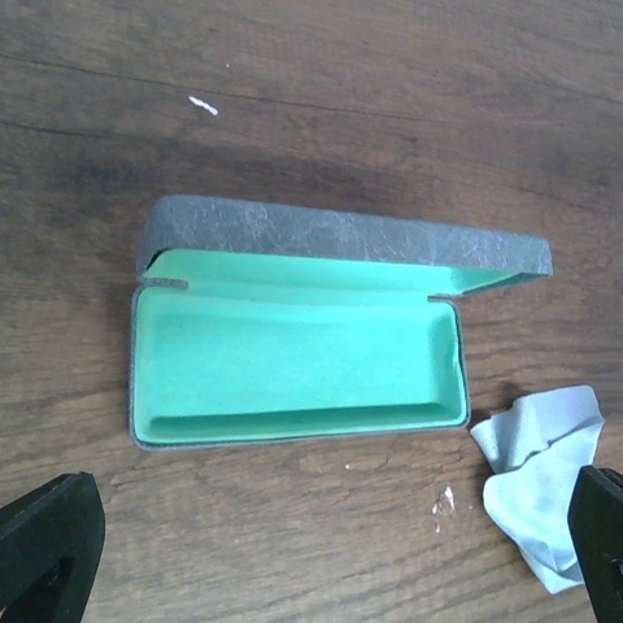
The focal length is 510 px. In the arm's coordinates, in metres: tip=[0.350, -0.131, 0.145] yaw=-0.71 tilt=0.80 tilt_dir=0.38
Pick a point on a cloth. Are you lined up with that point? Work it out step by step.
Cloth: at (537, 444)
Spot straight below the gripper: (200, 474)
Error right in the picture ≈ 0.185 m
Error up in the picture ≈ 0.010 m
Picture right, in the arm's axes = (cos(yaw), sin(yaw)) = (cos(-0.71), sin(-0.71)) = (0.758, -0.652)
Picture up, in the arm's axes = (-sin(yaw), cos(yaw)) = (0.652, 0.758)
Move = error right * picture right + error up * picture up = 0.185 * (0.758, -0.652) + 0.010 * (0.652, 0.758) = (0.147, -0.113) m
Goal = tip + move = (0.350, -0.131) + (0.147, -0.113) = (0.497, -0.244) m
Distance to move = sqrt(0.147^2 + (-0.113)^2) = 0.185 m
Lined up (within 0.02 m)? 0.185 >= 0.02, so no
